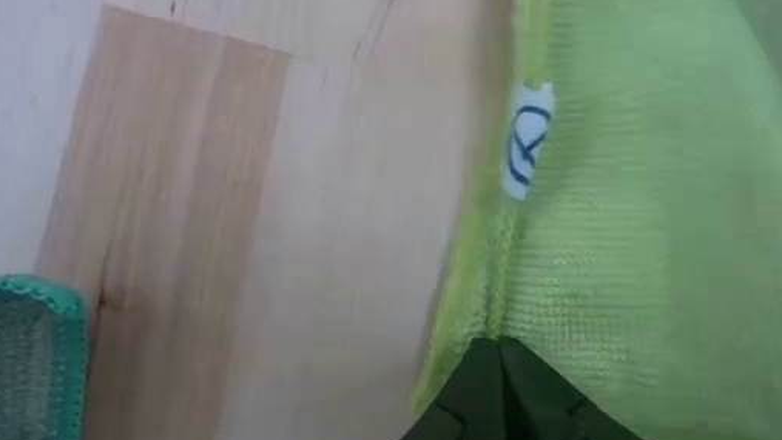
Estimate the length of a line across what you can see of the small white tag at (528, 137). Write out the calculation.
Real size ≈ 2.5 cm
Edge pixels: (520, 199), (535, 91)
Apparent size = √((535 − 520)² + (199 − 91)²) = 109 px
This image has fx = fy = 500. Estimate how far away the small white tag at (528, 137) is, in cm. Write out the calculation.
Depth = focal length × real size ÷ apparent size = 500 × 2.5 ÷ 109 = 11.5 cm
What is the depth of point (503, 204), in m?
0.111
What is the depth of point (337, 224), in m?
0.106
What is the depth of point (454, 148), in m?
0.111
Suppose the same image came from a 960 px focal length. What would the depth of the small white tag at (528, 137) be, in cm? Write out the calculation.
Depth = focal length × real size ÷ apparent size = 960 × 2.5 ÷ 109 = 22.0 cm
